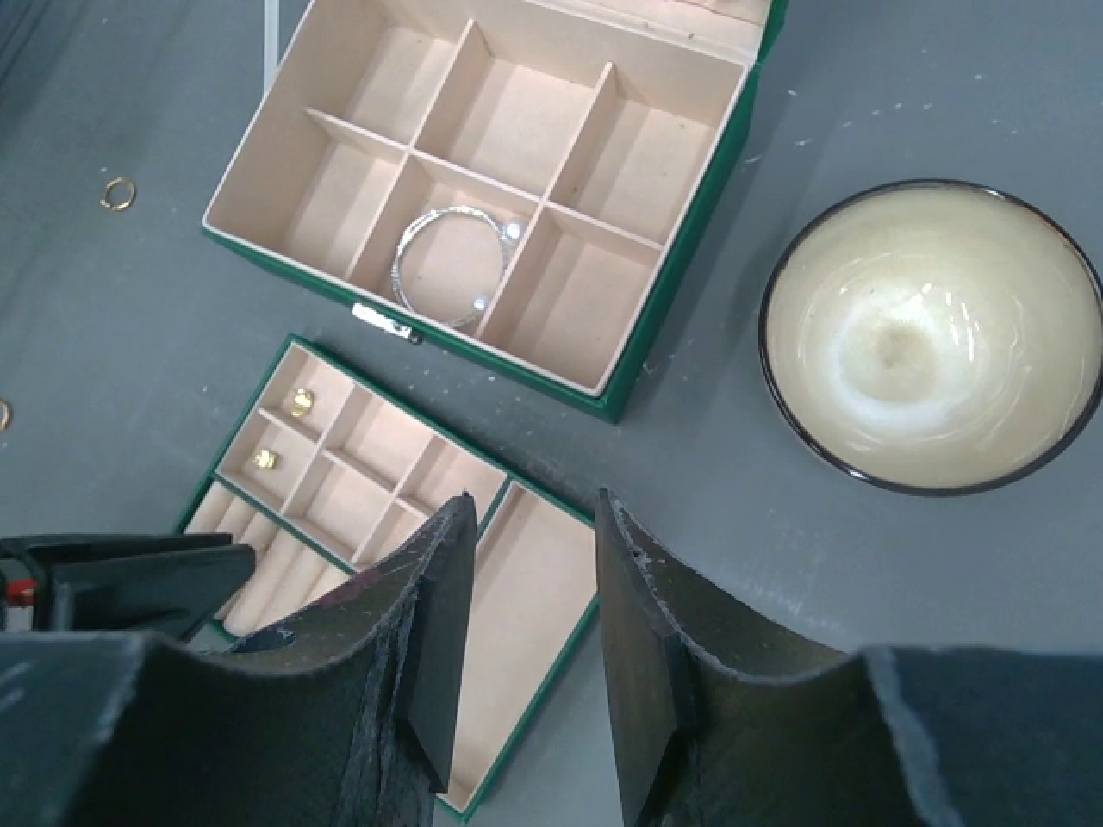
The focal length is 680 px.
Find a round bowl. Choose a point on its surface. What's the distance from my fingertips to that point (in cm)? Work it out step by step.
Where the fingertips would meet: pixel (534, 511), depth ≈ 14.9 cm
Round bowl: pixel (933, 323), depth ≈ 31.2 cm
Ahead = object depth - fingertip depth = 31.2 - 14.9 = 16.3 cm
Right of the fingertips ≈ 18.2 cm
Down from the fingertips ≈ -6.5 cm
Distance = √(ahead² + right² + down²) = √(16.3² + 18.2² + (-6.5)²) = 25.3 cm
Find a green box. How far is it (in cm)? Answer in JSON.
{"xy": [588, 121], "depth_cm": 34.0}
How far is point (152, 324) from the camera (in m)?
0.409
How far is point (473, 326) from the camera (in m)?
0.363
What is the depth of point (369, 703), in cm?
6.0
